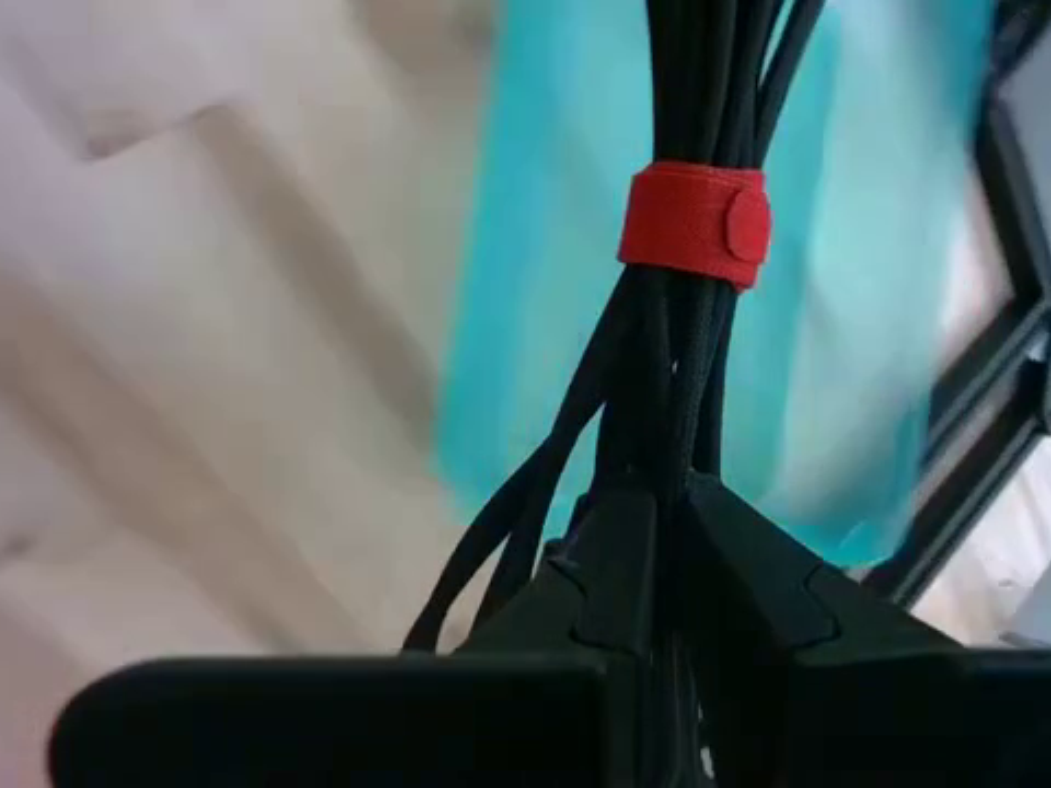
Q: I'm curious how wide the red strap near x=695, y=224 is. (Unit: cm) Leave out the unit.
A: 2.0
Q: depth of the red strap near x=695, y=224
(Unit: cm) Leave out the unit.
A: 9.8
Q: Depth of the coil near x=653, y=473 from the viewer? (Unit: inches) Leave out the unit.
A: 4.0
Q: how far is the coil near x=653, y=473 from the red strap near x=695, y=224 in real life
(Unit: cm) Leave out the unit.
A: 3.5
